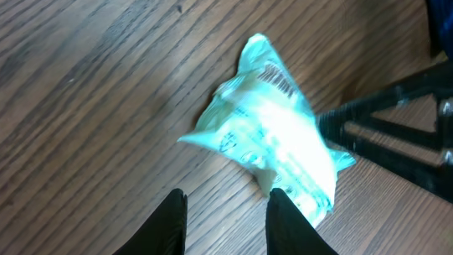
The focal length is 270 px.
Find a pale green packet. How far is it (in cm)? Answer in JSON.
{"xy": [256, 122], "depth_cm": 15.1}
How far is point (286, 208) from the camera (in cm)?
7.3
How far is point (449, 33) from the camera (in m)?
0.223
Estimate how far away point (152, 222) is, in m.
0.066
